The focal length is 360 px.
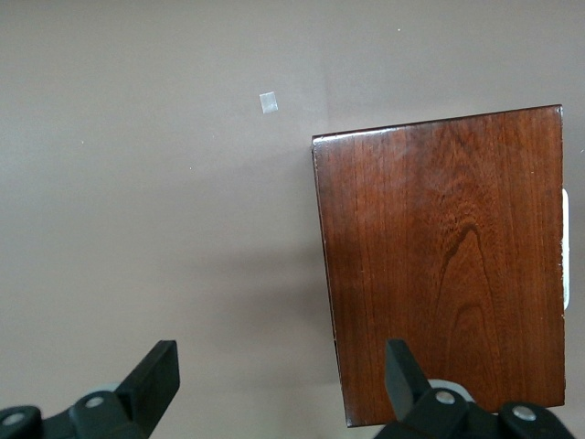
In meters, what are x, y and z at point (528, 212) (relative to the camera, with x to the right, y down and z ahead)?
(0.249, -0.012, 0.374)

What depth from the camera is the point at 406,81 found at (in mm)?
552

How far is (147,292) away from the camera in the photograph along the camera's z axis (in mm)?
618

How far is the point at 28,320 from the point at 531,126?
0.819m

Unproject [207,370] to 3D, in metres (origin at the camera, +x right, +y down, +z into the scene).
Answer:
(-0.158, 0.267, 0.639)

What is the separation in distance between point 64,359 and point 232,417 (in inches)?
12.83

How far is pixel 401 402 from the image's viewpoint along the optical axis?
12.8 centimetres

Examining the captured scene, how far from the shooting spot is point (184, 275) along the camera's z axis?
61.2cm

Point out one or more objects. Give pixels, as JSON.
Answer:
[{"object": "handle", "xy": [567, 248]}]

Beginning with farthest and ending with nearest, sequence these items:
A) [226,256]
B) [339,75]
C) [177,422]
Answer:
[177,422], [226,256], [339,75]

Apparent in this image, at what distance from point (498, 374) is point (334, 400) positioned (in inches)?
12.70

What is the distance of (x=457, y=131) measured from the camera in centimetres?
36.3

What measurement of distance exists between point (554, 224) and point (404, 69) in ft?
1.037

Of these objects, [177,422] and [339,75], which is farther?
[177,422]

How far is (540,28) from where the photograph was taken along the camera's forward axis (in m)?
0.534

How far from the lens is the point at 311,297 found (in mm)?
611

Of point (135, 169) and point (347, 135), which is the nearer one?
point (347, 135)

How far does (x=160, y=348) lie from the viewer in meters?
0.143
